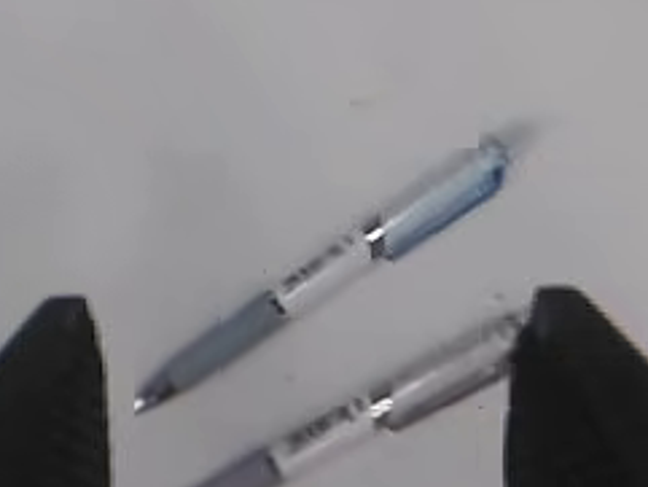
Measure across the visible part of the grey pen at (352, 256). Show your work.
Real size ≈ 14.0 cm
Edges: (136, 401), (514, 149)
Size in the image = sqrt((514 - 136)^2 + (401 - 149)^2) = 454 px
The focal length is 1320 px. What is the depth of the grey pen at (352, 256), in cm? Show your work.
Distance from the camera = focal length * real size / size in the image = 1320 * 14.0 / 454 = 40.7 cm
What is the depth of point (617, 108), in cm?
41.4
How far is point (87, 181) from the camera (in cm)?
41.9
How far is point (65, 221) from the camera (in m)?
0.42
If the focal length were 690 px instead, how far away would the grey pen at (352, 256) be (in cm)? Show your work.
Distance from the camera = focal length * real size / size in the image = 690 * 14.0 / 454 = 21.3 cm
